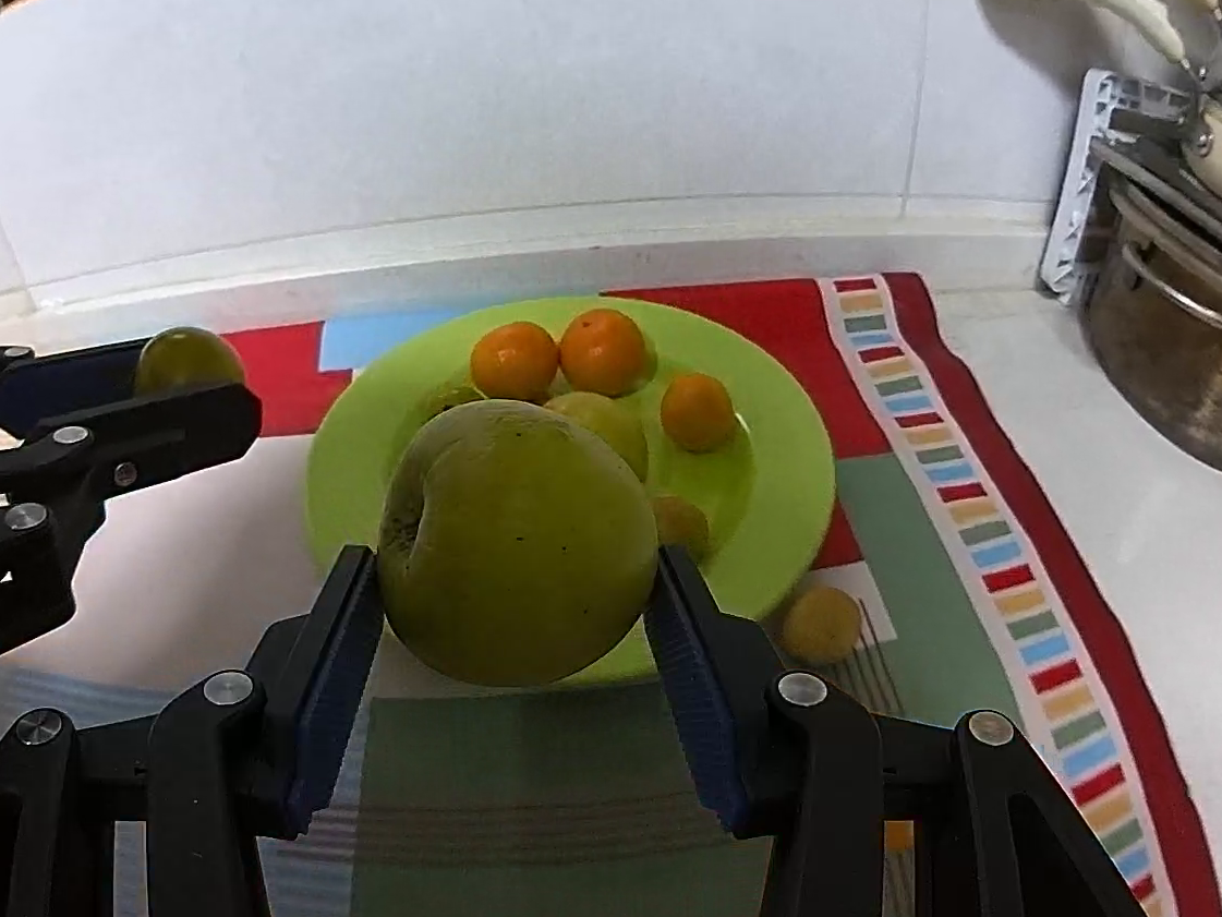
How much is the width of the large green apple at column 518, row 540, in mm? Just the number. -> 46
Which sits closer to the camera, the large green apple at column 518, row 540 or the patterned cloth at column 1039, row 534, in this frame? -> large green apple
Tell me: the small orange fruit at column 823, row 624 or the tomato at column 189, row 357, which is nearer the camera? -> tomato
